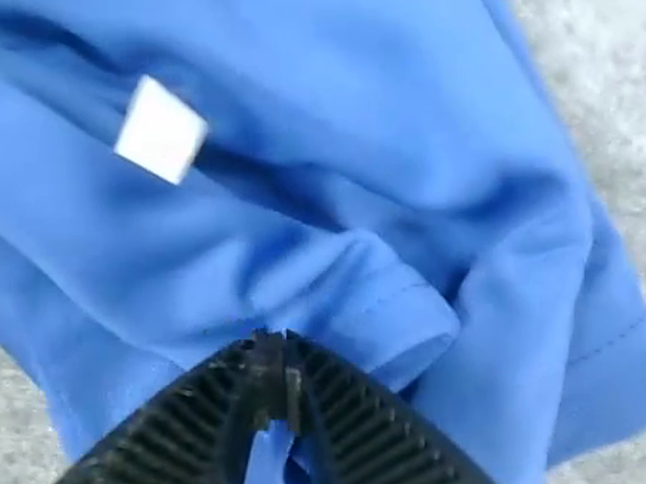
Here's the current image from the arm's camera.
Question: Could you estimate how far pixel 428,235 is from the camera? Give it in cm. Just the number.
Answer: 13.3

Question: depth from camera for pixel 582,33
Give it in cm. Just the number.
Answer: 14.4

Question: Let me know the depth of pixel 331,413. Give it in cm. Just the number.
Answer: 10.6

Question: Measure the straight-line distance from pixel 334,27 to pixel 428,235. Give it in cm. Just the number.
Answer: 4.5

